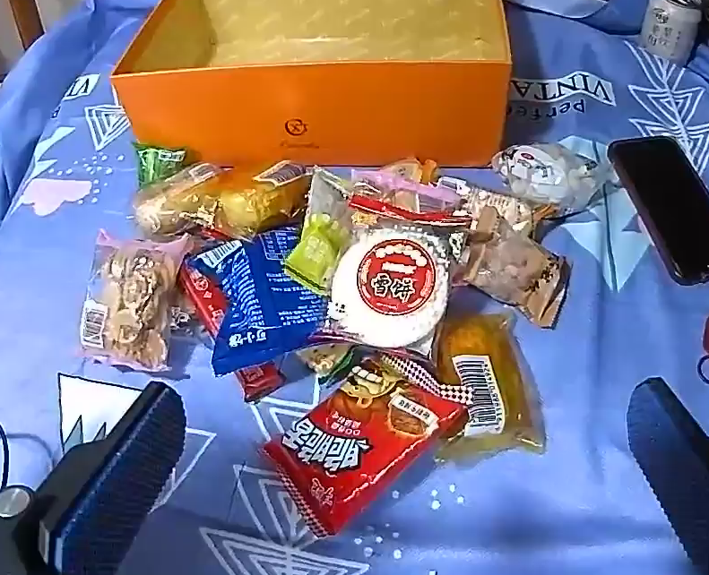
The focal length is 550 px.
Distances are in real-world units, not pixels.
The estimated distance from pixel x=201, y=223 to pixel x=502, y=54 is twenty-seven centimetres.
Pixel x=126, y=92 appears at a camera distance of forty-three centimetres.
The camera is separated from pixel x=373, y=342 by thirty-four centimetres.
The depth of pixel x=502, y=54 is forty-one centimetres.
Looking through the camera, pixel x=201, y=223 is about forty centimetres away.
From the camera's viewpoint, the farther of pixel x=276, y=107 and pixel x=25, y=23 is pixel x=25, y=23.
